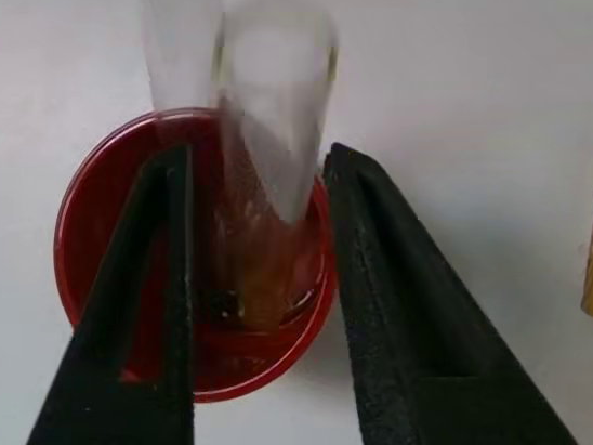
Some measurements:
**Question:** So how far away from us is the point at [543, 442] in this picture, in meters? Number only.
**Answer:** 0.077

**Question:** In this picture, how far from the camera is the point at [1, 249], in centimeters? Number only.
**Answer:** 29.9

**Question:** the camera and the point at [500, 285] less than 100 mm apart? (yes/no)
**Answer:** no

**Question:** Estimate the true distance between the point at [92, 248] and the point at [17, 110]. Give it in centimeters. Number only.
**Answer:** 12.3

